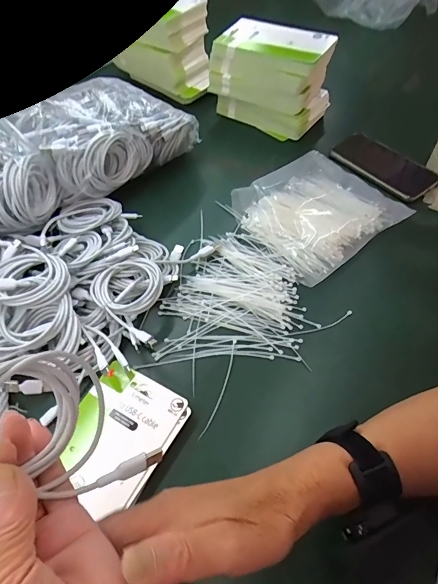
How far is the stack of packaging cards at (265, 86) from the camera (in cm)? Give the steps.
Endpoints: (210, 55), (332, 55)
Real span ≈ 20.8 cm
Span in pixels = 332 - 210 = 122 px
Focal length ≈ 380 px
Distance from the camera = focal length × real span / span in pixels = 380 × 20.8 / 122 = 64.8 cm
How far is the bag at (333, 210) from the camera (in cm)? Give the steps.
Endpoints: (297, 281), (403, 203)
Real span ≈ 18.7 cm
Span in pixels = √((403 - 297)² + (281 - 203)²) = 132 px
Distance from the camera = focal length × real span / span in pixels = 380 × 18.7 / 132 = 53.8 cm
